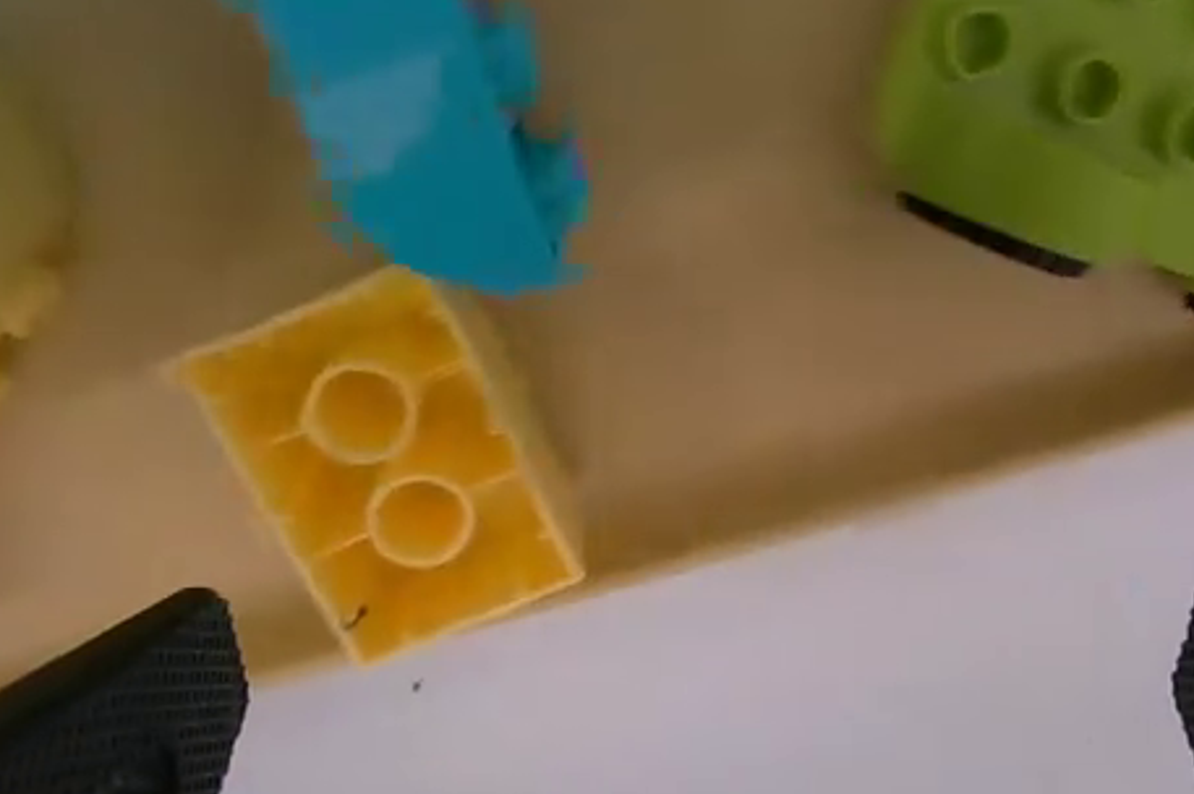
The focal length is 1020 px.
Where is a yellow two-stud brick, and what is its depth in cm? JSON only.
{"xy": [398, 458], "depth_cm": 13.1}
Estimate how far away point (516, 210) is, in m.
0.11
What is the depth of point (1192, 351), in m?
0.16
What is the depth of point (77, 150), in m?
0.13
